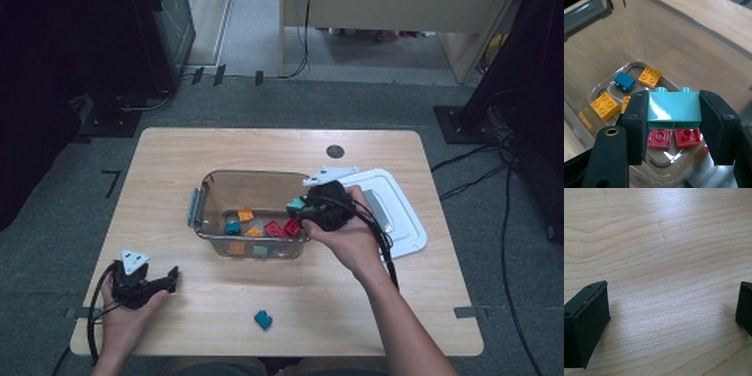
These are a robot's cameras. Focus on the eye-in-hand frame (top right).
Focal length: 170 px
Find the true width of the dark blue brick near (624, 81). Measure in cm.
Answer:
3.6 cm.
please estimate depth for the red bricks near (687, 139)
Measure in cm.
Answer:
23.1 cm.
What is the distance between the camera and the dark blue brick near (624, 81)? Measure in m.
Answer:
0.290 m.
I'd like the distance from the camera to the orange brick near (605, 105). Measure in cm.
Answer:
26.1 cm.
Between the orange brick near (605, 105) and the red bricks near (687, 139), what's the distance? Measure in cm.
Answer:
13.2 cm.
